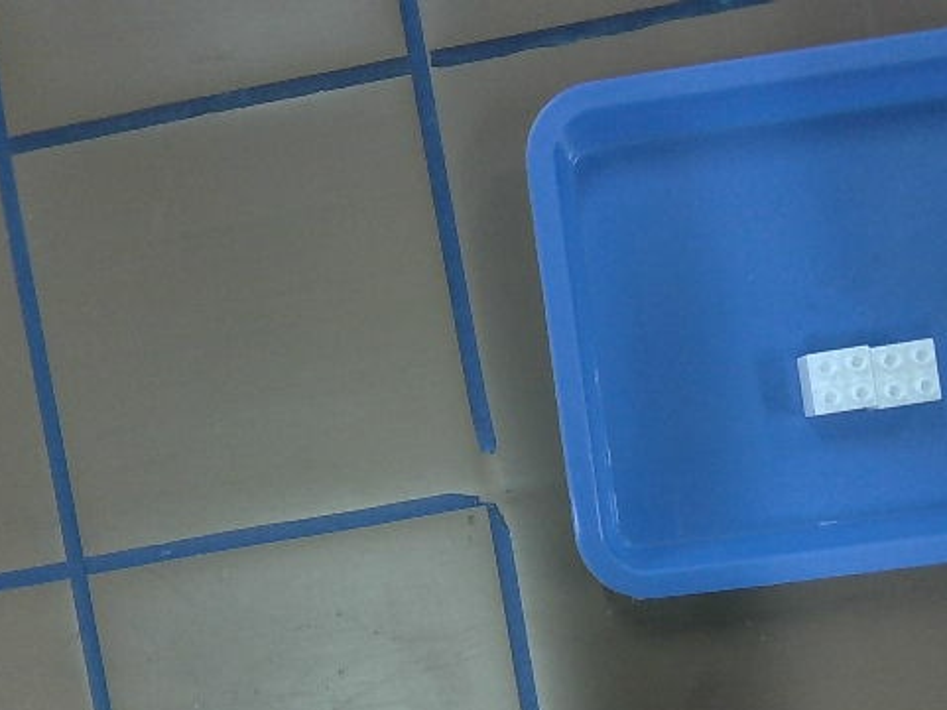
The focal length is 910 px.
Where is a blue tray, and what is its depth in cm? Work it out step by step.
Location: (751, 215)
Edges: (818, 49), (884, 566)
Apparent size = √((884 - 818)² + (566 - 49)²) = 521 px
True size ≈ 26.5 cm
Depth = focal length × true size / apparent size = 910 × 26.5 / 521 = 46.3 cm
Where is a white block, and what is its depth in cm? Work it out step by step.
Location: (908, 378)
Edges: (899, 342), (909, 404)
Apparent size = √((909 - 899)² + (404 - 342)²) = 63 px
True size ≈ 3.3 cm
Depth = focal length × true size / apparent size = 910 × 3.3 / 63 = 47.7 cm
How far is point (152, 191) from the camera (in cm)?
51.1
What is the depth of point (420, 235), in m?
0.503
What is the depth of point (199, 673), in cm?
51.7
